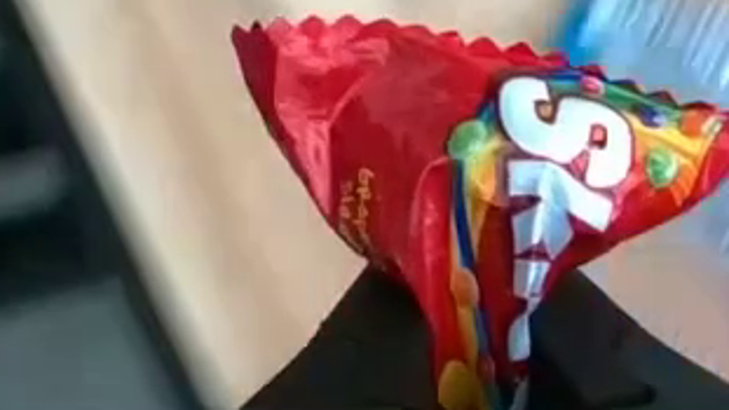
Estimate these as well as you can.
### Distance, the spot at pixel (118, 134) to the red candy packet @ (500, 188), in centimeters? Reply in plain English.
The distance of the spot at pixel (118, 134) from the red candy packet @ (500, 188) is about 24.0 centimeters.

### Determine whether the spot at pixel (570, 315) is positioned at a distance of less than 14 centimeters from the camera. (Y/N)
Y

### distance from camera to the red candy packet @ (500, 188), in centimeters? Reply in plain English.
The distance from the camera to the red candy packet @ (500, 188) comes out to 8.1 centimeters.

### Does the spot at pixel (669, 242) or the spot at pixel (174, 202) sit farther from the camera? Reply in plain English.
Seen from the camera, of the spot at pixel (669, 242) and the spot at pixel (174, 202) the further one is the spot at pixel (174, 202).

